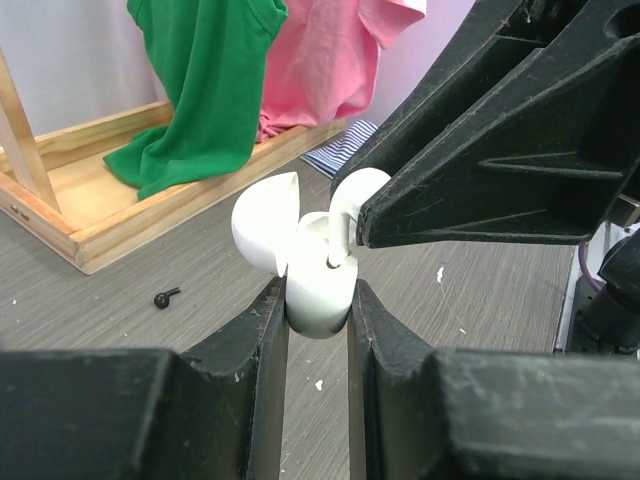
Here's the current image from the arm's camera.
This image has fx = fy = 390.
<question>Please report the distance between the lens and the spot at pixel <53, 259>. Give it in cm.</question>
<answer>44.4 cm</answer>
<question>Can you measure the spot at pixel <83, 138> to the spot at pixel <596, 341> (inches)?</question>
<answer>29.1 in</answer>
